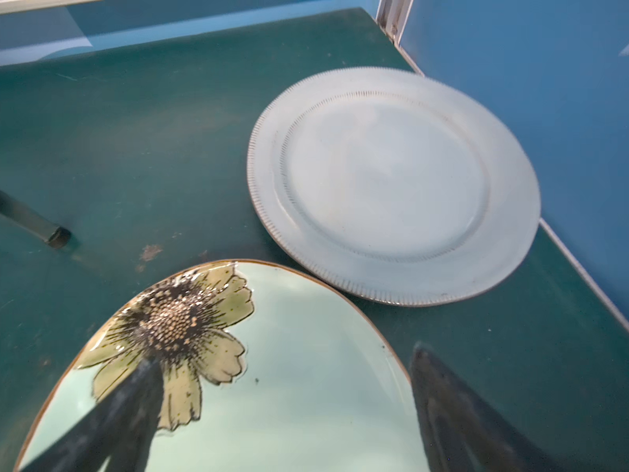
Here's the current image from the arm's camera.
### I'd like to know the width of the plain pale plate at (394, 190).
22.1 cm.

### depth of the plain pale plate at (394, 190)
22.1 cm.

